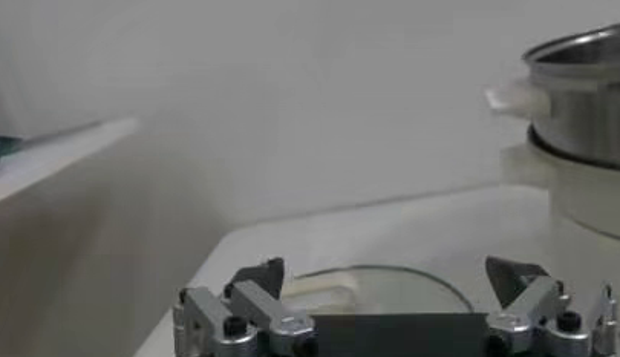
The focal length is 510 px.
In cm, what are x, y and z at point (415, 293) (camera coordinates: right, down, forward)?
(10.9, 11.7, 51.5)

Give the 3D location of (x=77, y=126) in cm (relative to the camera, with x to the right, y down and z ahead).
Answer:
(-35.8, -8.2, 81.2)

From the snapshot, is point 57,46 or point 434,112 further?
point 57,46

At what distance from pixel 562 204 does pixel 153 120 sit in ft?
2.039

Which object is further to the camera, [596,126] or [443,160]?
[443,160]

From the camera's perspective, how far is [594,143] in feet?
1.112

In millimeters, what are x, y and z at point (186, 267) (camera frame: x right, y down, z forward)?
(-207, 149, 885)

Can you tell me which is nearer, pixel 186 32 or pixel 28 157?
pixel 28 157

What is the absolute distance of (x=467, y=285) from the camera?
508mm

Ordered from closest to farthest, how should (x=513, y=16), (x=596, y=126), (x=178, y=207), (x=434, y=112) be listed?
(x=596, y=126)
(x=513, y=16)
(x=434, y=112)
(x=178, y=207)

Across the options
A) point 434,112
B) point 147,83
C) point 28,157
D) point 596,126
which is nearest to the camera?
point 596,126

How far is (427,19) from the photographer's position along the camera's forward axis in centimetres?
69.0

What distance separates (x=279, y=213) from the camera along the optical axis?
825 mm

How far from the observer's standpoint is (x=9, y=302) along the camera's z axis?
0.970 metres

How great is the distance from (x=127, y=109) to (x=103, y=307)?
366 mm

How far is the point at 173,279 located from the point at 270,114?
13.47 inches

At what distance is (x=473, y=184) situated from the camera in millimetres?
753

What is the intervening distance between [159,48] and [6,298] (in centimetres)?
55.4

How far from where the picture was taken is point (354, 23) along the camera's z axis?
2.333 feet

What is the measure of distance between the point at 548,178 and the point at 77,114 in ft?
2.362

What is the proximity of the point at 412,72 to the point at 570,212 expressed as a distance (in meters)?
0.381

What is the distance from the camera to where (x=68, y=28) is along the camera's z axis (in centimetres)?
79.1

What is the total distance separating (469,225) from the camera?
63.6 centimetres
